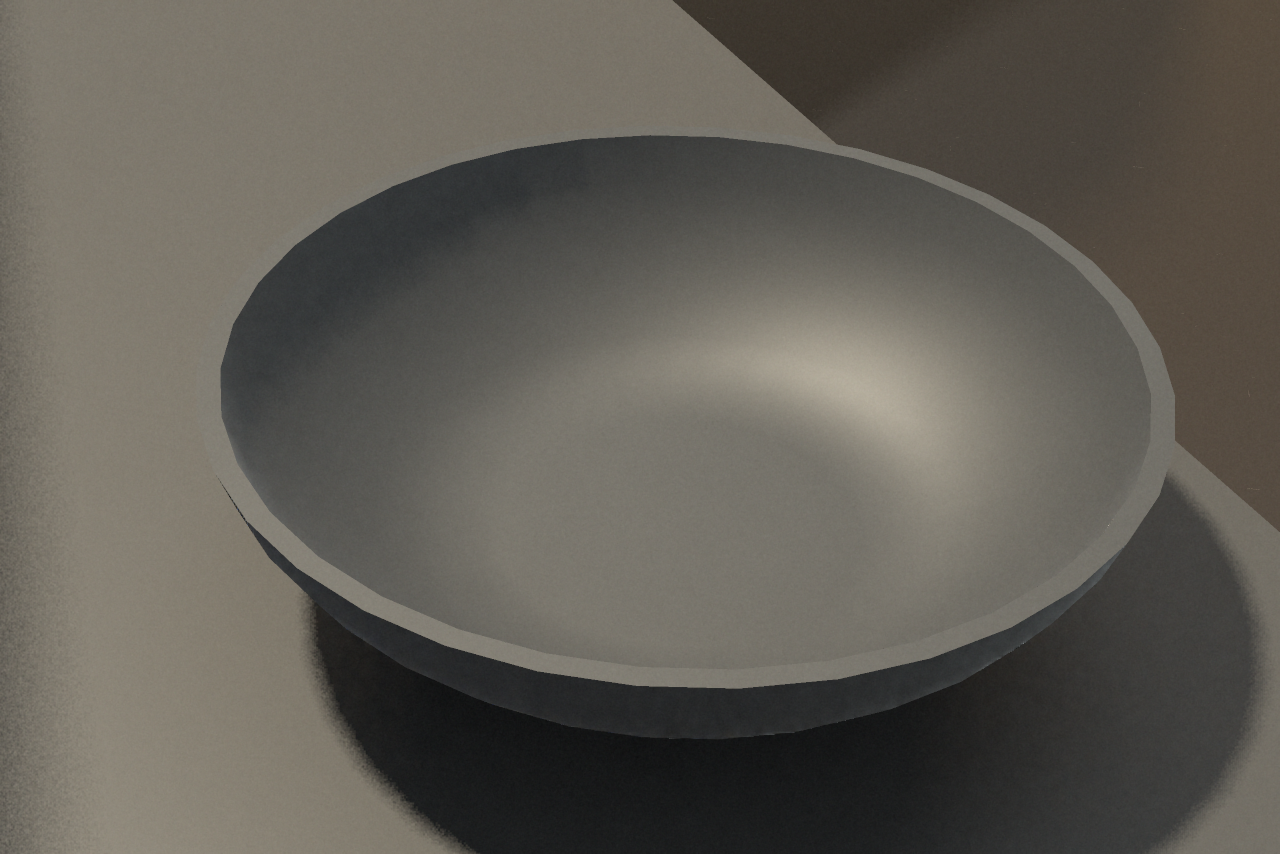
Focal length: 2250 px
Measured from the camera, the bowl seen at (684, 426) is 12.7 inches away.
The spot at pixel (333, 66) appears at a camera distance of 16.5 inches.
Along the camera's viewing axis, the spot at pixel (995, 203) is 12.7 inches out.
